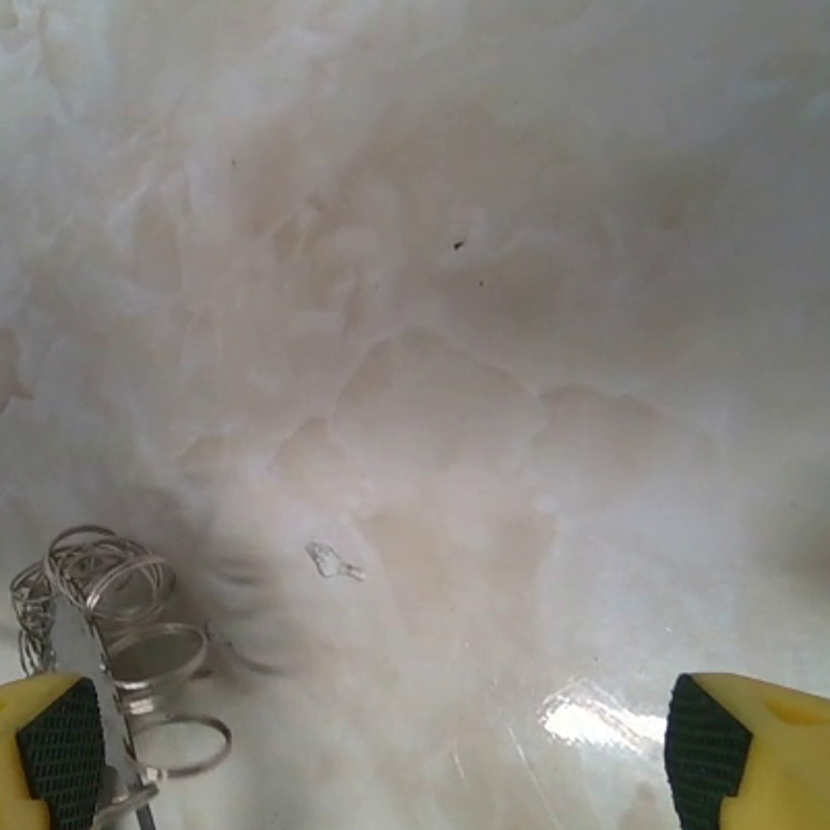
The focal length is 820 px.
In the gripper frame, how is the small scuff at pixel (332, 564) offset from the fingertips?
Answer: 0.4 inches left, 1.3 inches down, 2.8 inches forward
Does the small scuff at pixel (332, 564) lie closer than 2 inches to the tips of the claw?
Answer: No
